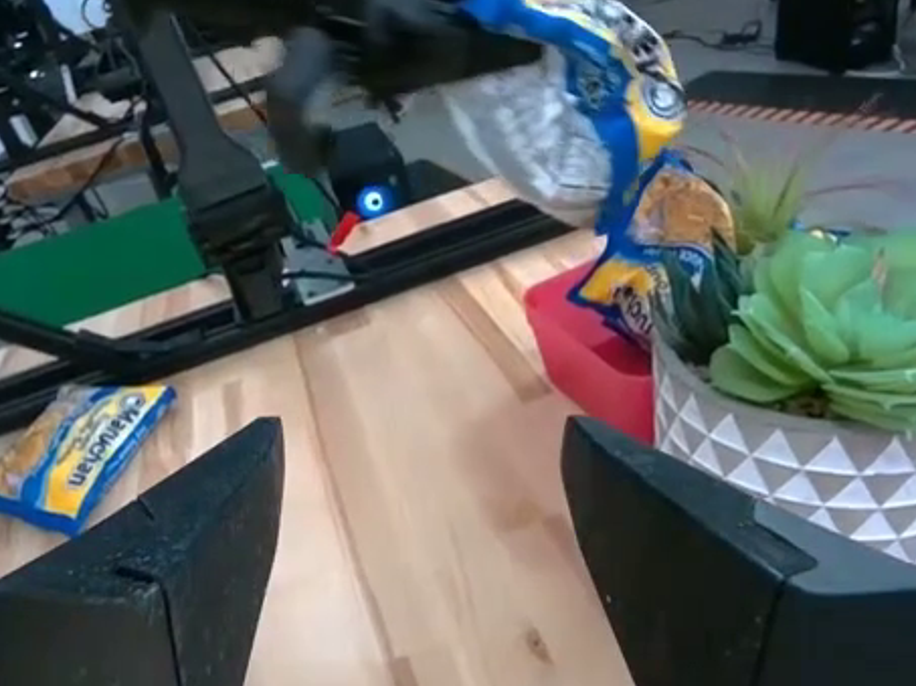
Is the green potted plant at (840, 353) less than 9cm from the gripper's fingertips? (yes/no)
No.
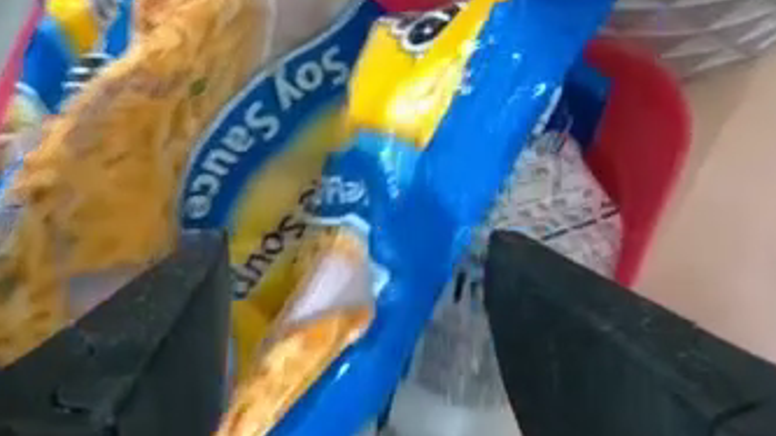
Is the blue-edged packet at (462, 66) less than 2cm from the gripper's fingertips? (yes/no)
No.
